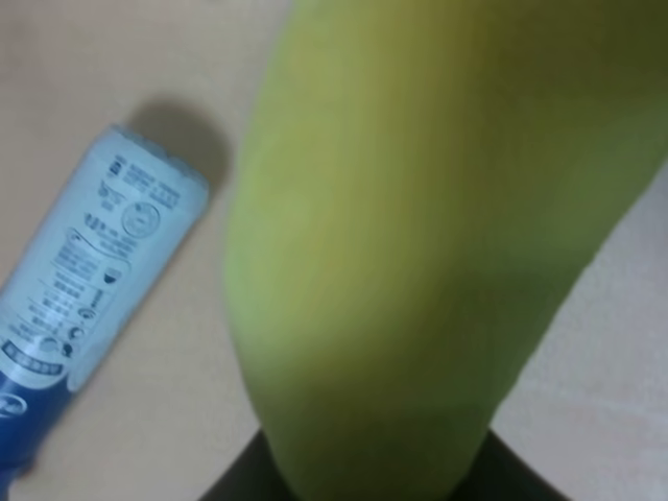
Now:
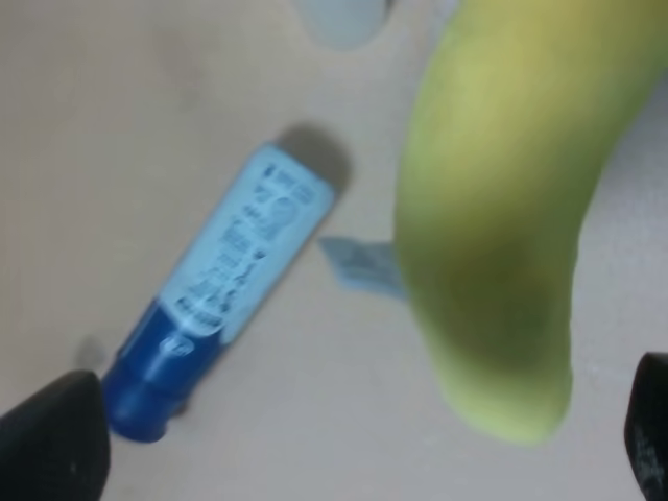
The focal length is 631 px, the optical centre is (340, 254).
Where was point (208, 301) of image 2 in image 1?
[42, 343]
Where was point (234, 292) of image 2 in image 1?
[78, 330]
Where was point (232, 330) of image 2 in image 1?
[79, 375]
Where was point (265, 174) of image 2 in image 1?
[111, 171]
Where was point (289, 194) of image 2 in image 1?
[147, 197]
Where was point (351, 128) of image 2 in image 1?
[226, 103]
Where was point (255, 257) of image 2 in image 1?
[104, 281]
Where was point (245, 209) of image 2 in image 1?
[87, 218]
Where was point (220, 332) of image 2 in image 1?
[64, 380]
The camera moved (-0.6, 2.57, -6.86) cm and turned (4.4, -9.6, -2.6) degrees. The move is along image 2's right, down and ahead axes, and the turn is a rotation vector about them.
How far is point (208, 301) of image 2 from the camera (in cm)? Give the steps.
In image 1: (42, 343)
Lens distortion: small
Corrected for the turn = (42, 343) rotated by (-4.4, 9.6, 2.6) degrees = (156, 375)
Parallax in y = 375 - 301 = 74 px
Pixels from centre = 375 - 254 = 121 px
Depth = (focal length * move down - pixels from centre * move ahead) / parallax = (631 * 2.57 - 121 * (-6.86)) / 74 = (1621.67 - (-830.06)) / 74 = 2451.73 / 74 = 33.1 cm
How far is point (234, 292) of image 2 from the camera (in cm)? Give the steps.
In image 1: (78, 330)
Lens distortion: small
Corrected for the turn = (78, 330) rotated by (-4.4, 9.6, 2.6) degrees = (189, 365)
Parallax in y = 365 - 292 = 73 px
Pixels from centre = 365 - 254 = 111 px
Depth = (focal length * move down - pixels from centre * move ahead) / parallax = (631 * 2.57 - 111 * (-6.86)) / 73 = (1621.67 - (-761.46)) / 73 = 2383.13 / 73 = 32.6 cm
